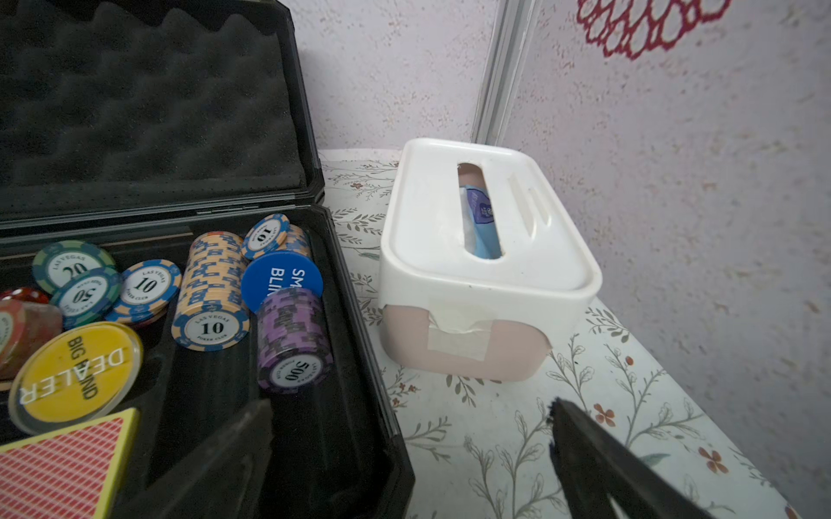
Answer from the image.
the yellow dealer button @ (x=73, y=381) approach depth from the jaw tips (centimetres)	4.1
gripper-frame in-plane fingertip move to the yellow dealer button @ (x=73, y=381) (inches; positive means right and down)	[-6.8, 1.3]
